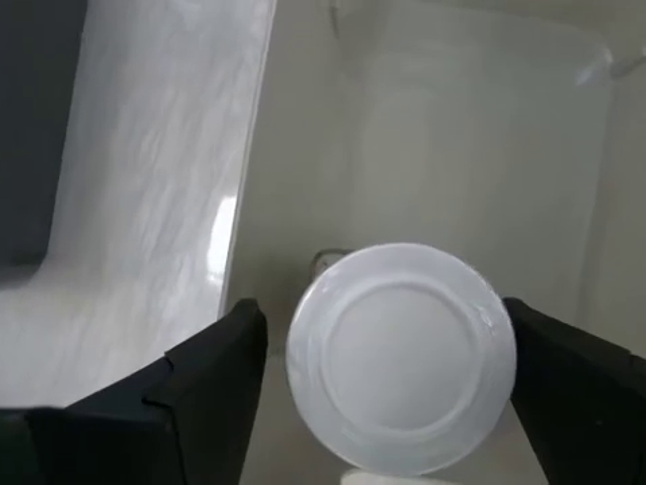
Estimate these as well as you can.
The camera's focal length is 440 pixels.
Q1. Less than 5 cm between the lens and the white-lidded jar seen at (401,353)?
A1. no

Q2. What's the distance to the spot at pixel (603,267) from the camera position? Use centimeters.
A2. The depth is 16.0 cm.

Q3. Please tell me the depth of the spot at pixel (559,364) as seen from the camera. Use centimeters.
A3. Estimated at 7.7 cm.

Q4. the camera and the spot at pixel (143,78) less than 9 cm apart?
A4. no

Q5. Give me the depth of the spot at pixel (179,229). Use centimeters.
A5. The spot at pixel (179,229) sits about 17.0 cm away.

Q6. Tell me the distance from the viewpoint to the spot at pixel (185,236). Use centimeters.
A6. It's 17.0 cm away.

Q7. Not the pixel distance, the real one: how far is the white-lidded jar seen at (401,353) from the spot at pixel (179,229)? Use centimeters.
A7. That's roughly 11.8 cm.

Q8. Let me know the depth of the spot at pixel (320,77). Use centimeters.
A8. Its depth is about 16.5 cm.

